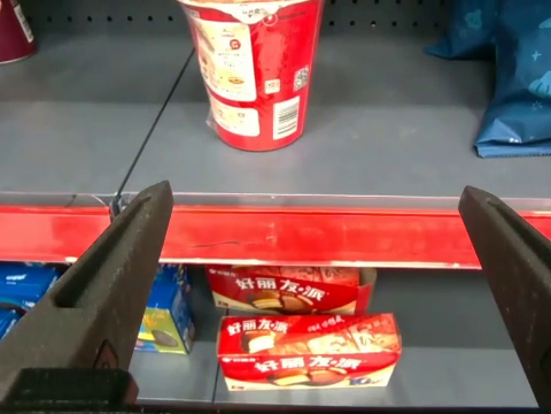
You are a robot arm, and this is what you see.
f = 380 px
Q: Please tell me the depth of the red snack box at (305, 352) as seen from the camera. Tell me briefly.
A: Approximately 464mm.
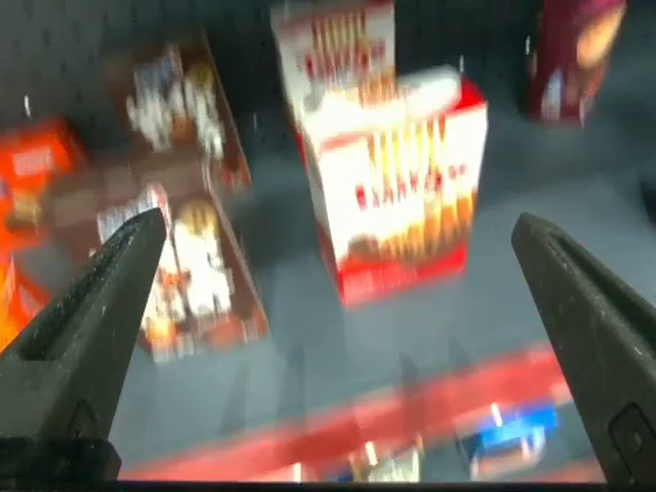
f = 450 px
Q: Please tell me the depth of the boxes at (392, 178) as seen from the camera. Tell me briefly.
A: Approximately 261mm.
